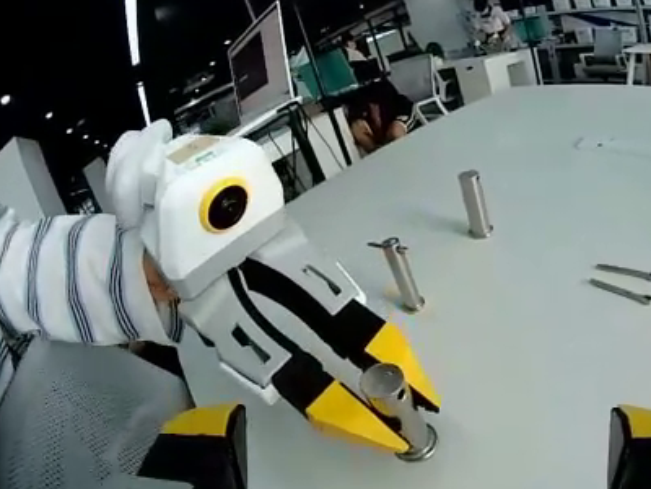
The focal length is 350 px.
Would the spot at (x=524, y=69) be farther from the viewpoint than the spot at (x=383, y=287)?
Yep

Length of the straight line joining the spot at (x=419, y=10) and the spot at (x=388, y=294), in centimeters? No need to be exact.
About 605 centimeters, straight-line.

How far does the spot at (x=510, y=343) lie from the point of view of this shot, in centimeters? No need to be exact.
It's about 20 centimeters away.

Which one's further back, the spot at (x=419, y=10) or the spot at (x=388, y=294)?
That would be the spot at (x=419, y=10).

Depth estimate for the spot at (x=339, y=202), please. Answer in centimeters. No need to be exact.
The spot at (x=339, y=202) sits about 56 centimeters away.

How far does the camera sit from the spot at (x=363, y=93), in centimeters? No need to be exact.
Maybe 216 centimeters.

